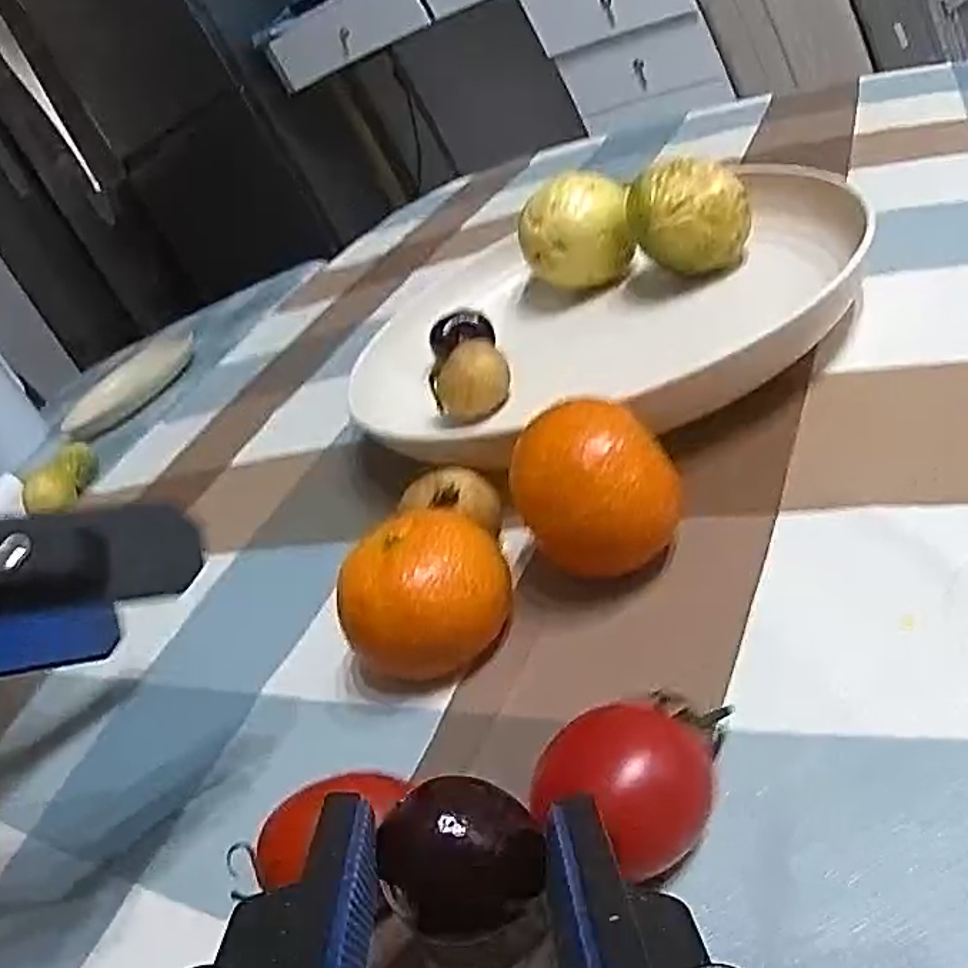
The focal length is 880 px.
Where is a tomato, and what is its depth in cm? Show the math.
Pixel: (633, 754)
Opposite edges: (542, 752), (709, 807)
Size in pixels = sqrt((709 - 542)**2 + (807 - 752)**2) = 176 px
Actual size ~ 2.9 cm
Distance from the camera = focal length * actual size / size in pixels = 880 * 2.9 / 176 = 14.5 cm
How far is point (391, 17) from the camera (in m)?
1.639
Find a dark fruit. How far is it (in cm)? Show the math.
Pixel: (459, 850)
Opposite edges: (460, 777), (460, 935)
Size in pixels = 935 - 777 = 158 px
Actual size ~ 2.4 cm
Distance from the camera = focal length * actual size / size in pixels = 880 * 2.4 / 158 = 13.4 cm
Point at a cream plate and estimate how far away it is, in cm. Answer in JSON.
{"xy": [815, 219], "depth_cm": 28.8}
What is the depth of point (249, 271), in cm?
234.3
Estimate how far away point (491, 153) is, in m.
2.304
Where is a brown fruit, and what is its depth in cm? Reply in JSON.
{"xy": [451, 490], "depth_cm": 23.2}
